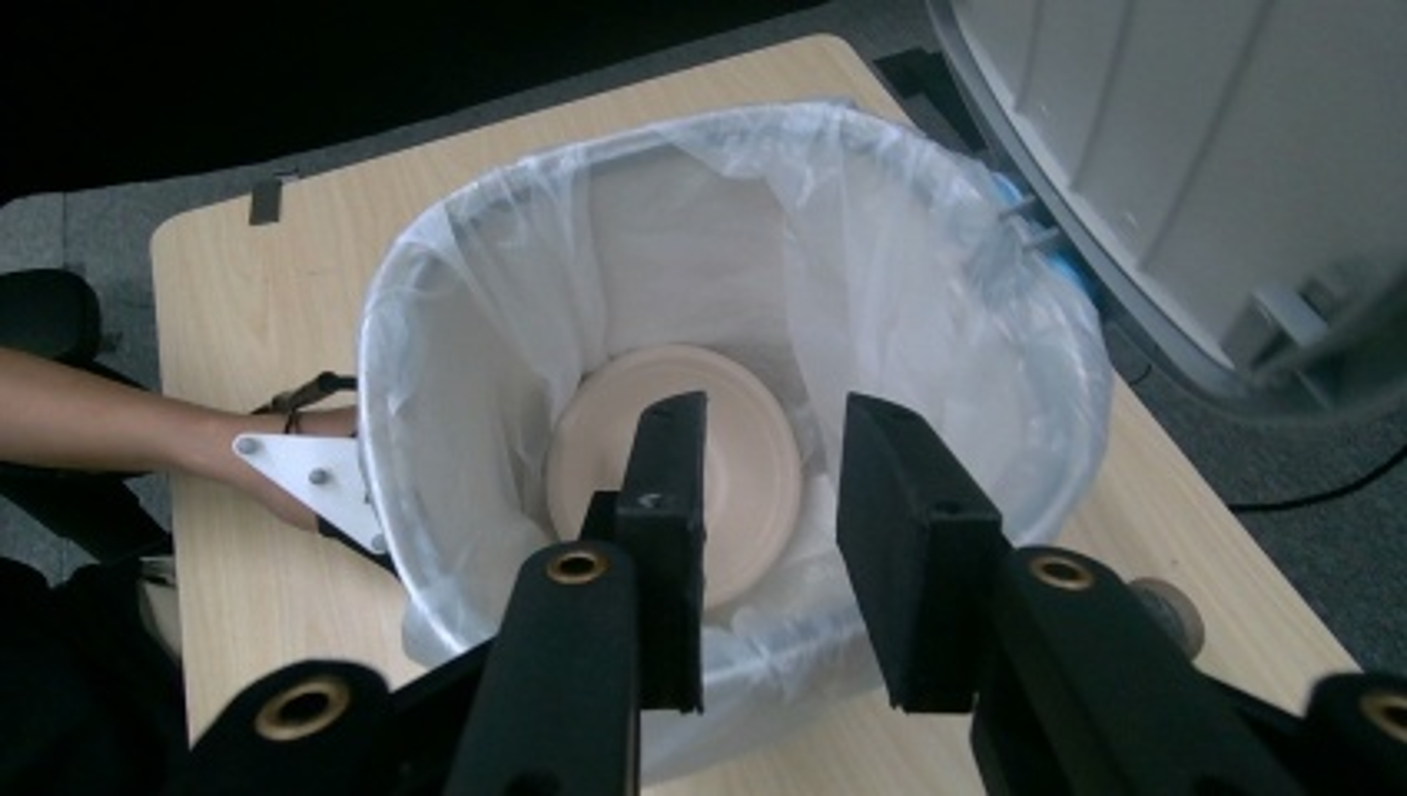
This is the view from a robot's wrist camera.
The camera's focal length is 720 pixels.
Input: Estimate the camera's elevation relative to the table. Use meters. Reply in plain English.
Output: The camera is 0.422 meters above the table.
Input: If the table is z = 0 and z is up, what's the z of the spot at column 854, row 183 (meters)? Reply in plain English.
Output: The spot at column 854, row 183 is 0.225 meters above the table.
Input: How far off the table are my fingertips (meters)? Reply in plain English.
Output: The fingertips are 0.320 meters off the table.
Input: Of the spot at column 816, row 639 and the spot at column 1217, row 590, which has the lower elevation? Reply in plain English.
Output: Of the spot at column 816, row 639 and the spot at column 1217, row 590, the spot at column 1217, row 590 is lower.
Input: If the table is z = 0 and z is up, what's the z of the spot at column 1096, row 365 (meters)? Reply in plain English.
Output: Measured up from the table, the spot at column 1096, row 365 is at 0.246 meters.
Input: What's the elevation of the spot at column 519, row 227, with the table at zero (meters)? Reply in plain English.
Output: Relative to the table, the height of the spot at column 519, row 227 is 0.228 meters.
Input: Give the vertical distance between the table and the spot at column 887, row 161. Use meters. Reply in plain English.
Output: Measured up from the table, the spot at column 887, row 161 is at 0.236 meters.
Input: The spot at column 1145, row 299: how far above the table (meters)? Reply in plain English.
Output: The spot at column 1145, row 299 is 0.268 meters above the table.
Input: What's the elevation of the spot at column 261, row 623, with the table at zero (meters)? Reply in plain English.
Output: Measured up from the table, the spot at column 261, row 623 is at 0.000 meters.
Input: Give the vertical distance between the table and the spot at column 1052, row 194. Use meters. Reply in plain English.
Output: Relative to the table, the height of the spot at column 1052, row 194 is 0.265 meters.
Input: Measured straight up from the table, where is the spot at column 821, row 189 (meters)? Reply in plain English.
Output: Relative to the table, the height of the spot at column 821, row 189 is 0.223 meters.
